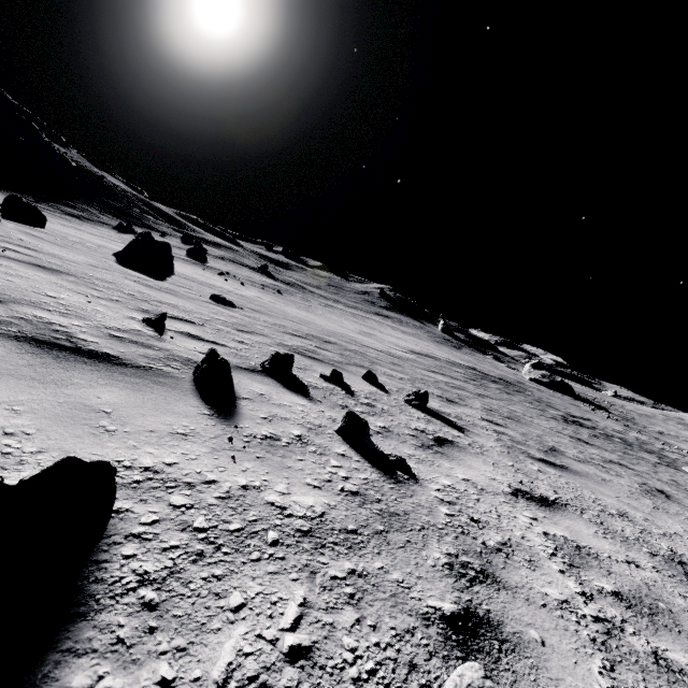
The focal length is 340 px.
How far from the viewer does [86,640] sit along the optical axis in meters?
0.79

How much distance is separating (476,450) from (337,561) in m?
3.22

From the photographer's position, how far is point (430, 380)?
36.1 ft

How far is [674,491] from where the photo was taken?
7.26 metres

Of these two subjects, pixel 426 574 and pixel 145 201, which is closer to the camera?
pixel 426 574

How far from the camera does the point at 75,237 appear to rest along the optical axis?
15102mm

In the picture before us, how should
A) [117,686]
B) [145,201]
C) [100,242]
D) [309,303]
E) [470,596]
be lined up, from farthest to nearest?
[145,201], [309,303], [100,242], [470,596], [117,686]

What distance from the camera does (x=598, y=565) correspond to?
2.19 meters

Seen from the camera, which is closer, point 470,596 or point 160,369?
point 470,596

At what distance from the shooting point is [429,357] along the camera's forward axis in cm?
2181

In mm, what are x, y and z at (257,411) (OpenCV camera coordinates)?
(-667, 518, 2650)

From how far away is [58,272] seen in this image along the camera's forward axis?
17.3 feet

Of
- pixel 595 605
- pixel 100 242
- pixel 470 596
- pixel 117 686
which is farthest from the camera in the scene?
pixel 100 242

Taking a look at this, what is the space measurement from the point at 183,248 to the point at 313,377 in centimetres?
3872

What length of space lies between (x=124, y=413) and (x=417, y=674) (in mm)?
1762

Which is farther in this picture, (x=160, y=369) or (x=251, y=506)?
(x=160, y=369)

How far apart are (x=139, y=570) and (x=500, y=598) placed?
56.7 inches

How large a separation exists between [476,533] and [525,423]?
27.8 feet

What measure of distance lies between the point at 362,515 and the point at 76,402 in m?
1.60

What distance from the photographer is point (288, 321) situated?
476 inches

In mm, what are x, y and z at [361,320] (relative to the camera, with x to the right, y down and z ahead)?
(1618, -2108, 31375)

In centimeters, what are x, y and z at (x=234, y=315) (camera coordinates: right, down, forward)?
(-262, -69, 827)

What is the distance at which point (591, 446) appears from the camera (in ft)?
32.6
